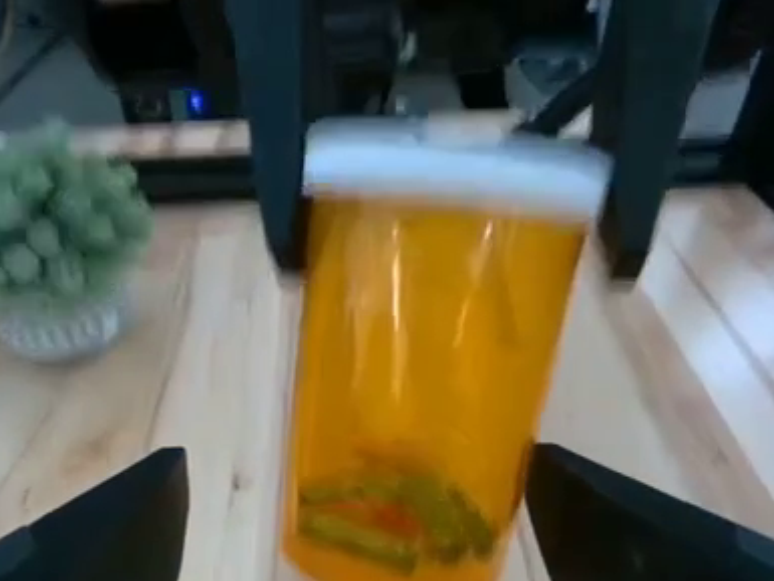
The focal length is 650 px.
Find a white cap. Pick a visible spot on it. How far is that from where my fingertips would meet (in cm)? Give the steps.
Where the fingertips would meet: at (364, 476), depth ≈ 11.0 cm
White cap: at (537, 175), depth ≈ 8.3 cm
Forward = object depth − fingertip depth = 8.3 − 11.0 = -2.7 cm
Right of the fingertips ≈ 2.0 cm
Down from the fingertips ≈ -4.3 cm
Distance = √(forward² + right² + down²) = √((-2.7)² + 2.0² + (-4.3)²) = 5.5 cm
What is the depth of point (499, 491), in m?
0.10
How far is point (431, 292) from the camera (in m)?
0.09
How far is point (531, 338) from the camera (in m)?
0.09
